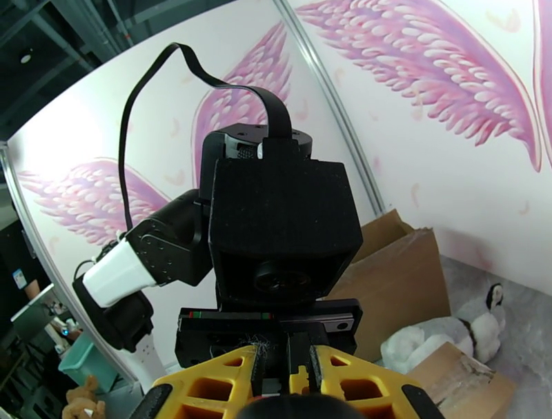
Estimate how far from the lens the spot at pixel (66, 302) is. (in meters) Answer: The estimated depth of the spot at pixel (66, 302) from the camera is 0.68 m.
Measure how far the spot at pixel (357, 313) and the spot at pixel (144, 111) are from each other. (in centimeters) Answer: The spot at pixel (357, 313) and the spot at pixel (144, 111) are 80 cm apart.
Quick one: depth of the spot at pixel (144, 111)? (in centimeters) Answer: Looking through the camera, the spot at pixel (144, 111) is about 72 cm away.
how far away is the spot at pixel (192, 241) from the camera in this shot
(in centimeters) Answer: The spot at pixel (192, 241) appears at a camera distance of 21 cm.
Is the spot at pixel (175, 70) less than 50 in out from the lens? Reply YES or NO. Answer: YES
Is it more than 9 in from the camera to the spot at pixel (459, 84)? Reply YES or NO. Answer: YES
